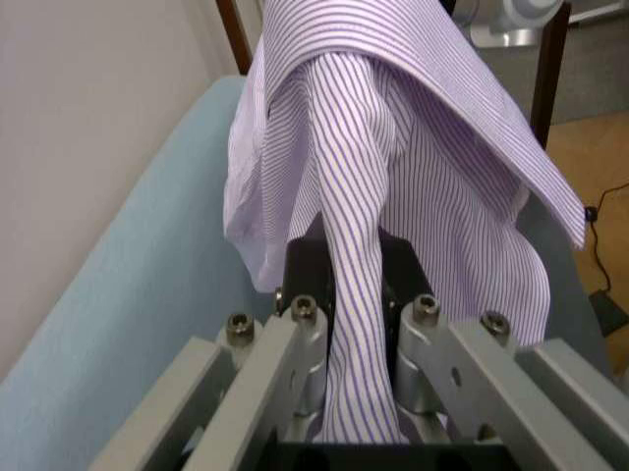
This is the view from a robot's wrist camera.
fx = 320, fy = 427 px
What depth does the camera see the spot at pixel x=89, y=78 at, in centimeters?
50.7 cm.
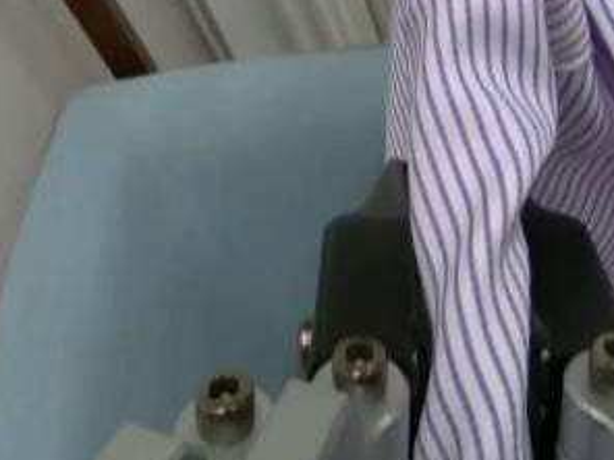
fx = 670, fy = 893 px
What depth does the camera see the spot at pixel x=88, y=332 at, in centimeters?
61.9 cm.
